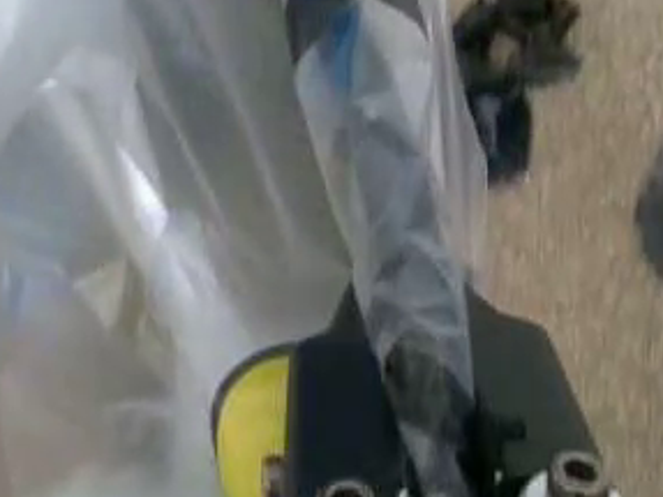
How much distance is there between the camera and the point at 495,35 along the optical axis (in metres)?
0.435

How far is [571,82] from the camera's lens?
0.421 m

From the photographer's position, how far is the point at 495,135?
417 millimetres

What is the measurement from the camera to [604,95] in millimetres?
414

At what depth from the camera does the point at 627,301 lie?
0.369 metres

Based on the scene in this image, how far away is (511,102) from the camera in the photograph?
42.2cm

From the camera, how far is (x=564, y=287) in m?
0.378
